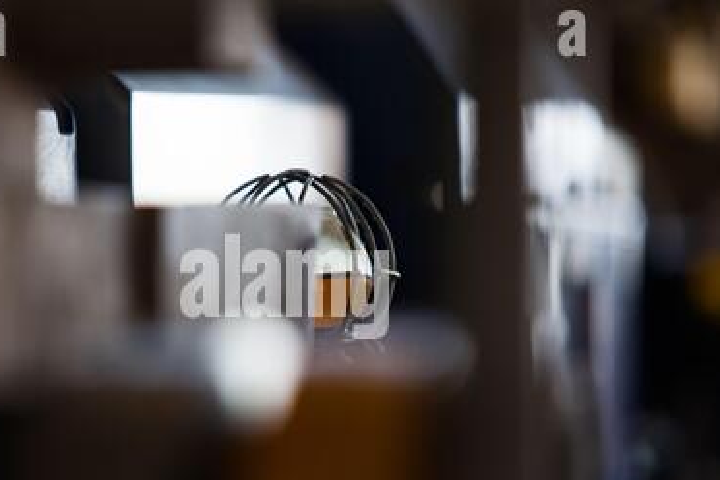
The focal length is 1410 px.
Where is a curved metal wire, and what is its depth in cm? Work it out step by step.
Pixel: (341, 206)
Endpoints: (262, 175), (395, 256)
Apparent size = √((395 − 262)² + (256 − 175)²) = 156 px
True size ≈ 15.0 cm
Distance = focal length × true size ÷ apparent size = 1410 × 15.0 ÷ 156 = 135.6 cm
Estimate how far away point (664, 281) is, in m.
1.400
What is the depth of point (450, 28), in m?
1.395
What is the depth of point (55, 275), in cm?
134.5
